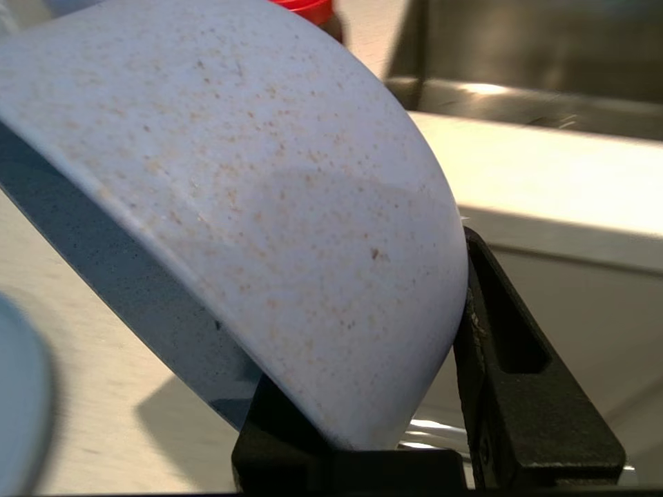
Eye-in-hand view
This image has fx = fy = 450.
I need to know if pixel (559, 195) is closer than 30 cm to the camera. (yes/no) no
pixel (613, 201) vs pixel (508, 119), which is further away pixel (508, 119)
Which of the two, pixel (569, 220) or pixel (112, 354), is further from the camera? pixel (569, 220)
